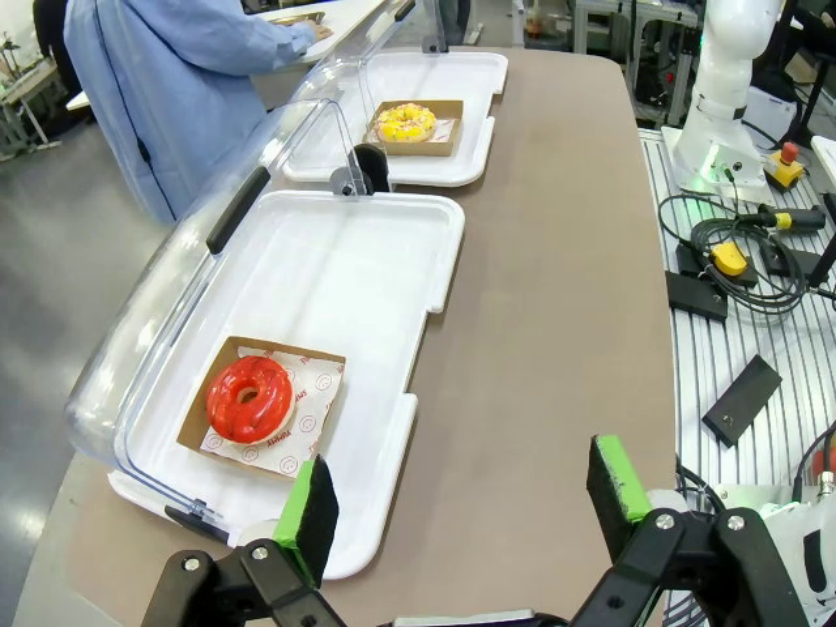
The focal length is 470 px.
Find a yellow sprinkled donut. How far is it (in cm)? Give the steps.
Pixel: (408, 123)
Edge pixels: (376, 122), (434, 122)
Span in the image = 434 - 376 = 58 px
Real span ≈ 9.0 cm
Depth = focal length * real span / span in the image = 470 * 9.0 / 58 = 72.9 cm
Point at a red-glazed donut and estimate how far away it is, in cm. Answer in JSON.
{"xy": [251, 395], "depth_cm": 44.4}
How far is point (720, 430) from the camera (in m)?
0.518
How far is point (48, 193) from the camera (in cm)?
263.0
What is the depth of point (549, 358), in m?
0.467
